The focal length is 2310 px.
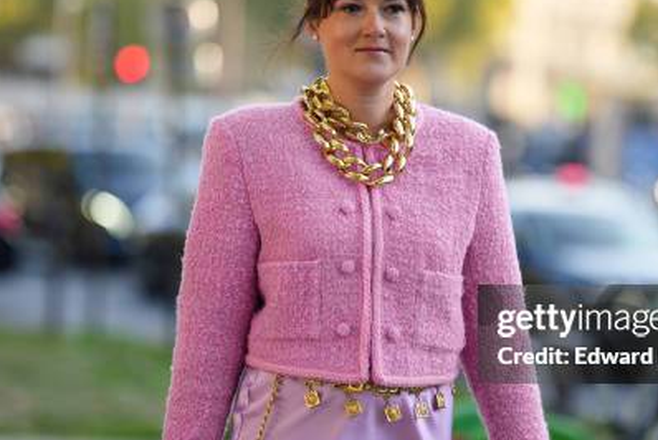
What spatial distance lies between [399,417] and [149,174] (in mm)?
28954

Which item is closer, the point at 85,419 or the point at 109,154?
the point at 85,419

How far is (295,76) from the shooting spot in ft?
237

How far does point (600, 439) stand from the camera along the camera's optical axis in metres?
11.4

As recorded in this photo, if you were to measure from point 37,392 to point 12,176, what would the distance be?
19.5m

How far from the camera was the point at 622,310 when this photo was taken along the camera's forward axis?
4452 mm

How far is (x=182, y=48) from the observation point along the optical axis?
87.6 ft

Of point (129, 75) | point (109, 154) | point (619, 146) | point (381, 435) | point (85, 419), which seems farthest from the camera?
point (619, 146)

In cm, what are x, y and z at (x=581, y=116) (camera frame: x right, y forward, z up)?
(555, 5082, 227)

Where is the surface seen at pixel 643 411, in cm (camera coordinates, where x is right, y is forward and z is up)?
(111, 812, -67)

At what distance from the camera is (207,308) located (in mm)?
3862

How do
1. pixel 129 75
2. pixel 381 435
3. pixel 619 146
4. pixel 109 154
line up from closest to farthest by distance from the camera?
1. pixel 381 435
2. pixel 129 75
3. pixel 109 154
4. pixel 619 146

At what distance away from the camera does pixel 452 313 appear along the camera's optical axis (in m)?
3.89

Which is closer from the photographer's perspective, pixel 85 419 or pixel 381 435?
pixel 381 435

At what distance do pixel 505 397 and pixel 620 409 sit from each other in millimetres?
6061

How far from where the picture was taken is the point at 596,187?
21601 mm

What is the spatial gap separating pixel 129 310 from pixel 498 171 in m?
20.1

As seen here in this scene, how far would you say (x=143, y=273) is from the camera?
26232 mm

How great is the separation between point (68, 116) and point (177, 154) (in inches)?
698

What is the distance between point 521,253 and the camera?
1936 cm

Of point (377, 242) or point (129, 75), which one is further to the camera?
point (129, 75)

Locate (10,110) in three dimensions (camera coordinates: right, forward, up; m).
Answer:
(-10.95, 79.93, 3.78)

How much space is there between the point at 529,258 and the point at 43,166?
586 inches
